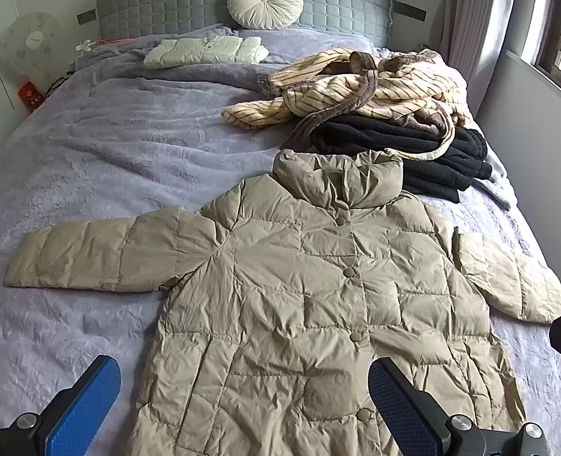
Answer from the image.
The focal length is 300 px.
The point at 205,373 or the striped robe at 360,84: which one is farther away from the camera?
=> The striped robe at 360,84
The point at 333,225 or the puffer jacket at 287,329: which one is farther away from the camera?
=> The point at 333,225
The point at 260,152 or the point at 273,302: which one is farther away from the camera?
=> The point at 260,152
The point at 280,372 or the bed at 22,184: which one is farther away from the camera?
=> The bed at 22,184
